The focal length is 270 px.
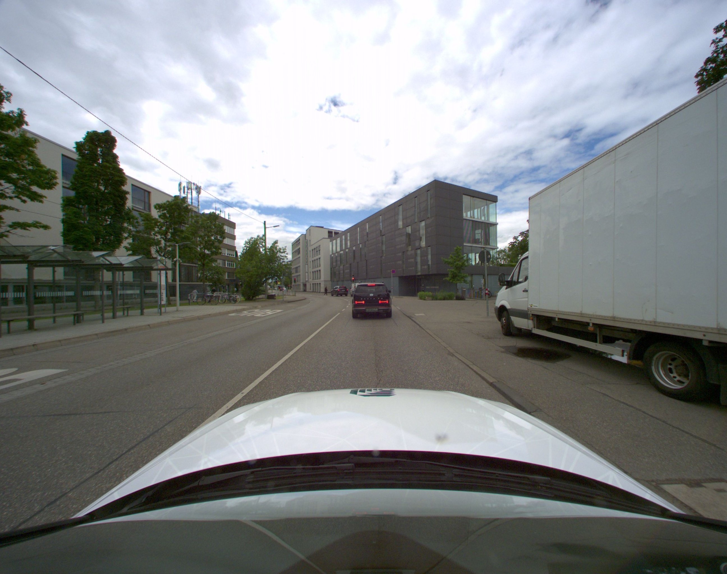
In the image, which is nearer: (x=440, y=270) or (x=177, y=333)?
(x=177, y=333)

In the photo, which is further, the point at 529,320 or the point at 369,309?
the point at 369,309

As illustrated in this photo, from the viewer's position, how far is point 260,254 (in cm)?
2831

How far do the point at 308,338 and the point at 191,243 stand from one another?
2598 centimetres

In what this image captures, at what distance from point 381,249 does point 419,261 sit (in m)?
9.97

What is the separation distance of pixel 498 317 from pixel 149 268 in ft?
47.7

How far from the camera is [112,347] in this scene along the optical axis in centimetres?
746

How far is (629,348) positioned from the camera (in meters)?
3.88

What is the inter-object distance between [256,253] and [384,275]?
2022cm

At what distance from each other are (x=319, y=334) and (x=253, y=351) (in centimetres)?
255

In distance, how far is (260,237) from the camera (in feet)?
97.3

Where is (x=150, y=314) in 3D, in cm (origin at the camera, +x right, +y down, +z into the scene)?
(-1146, 152, 1432)

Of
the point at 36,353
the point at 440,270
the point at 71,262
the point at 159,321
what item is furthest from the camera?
the point at 440,270

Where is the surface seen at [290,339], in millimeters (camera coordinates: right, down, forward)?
(-2294, 1578, 7987)

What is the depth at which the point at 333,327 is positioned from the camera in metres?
10.1

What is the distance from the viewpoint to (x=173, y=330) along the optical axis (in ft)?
34.1

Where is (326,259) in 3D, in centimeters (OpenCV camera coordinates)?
(-1131, -684, 7297)

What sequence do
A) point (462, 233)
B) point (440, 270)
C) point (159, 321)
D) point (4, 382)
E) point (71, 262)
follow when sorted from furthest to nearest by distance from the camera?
point (462, 233)
point (440, 270)
point (159, 321)
point (71, 262)
point (4, 382)

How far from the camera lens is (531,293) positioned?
19.7ft

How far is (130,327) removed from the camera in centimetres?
981

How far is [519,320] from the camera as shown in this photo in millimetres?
6853

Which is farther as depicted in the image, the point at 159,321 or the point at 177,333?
the point at 159,321

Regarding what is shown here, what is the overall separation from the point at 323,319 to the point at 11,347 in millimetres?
9152
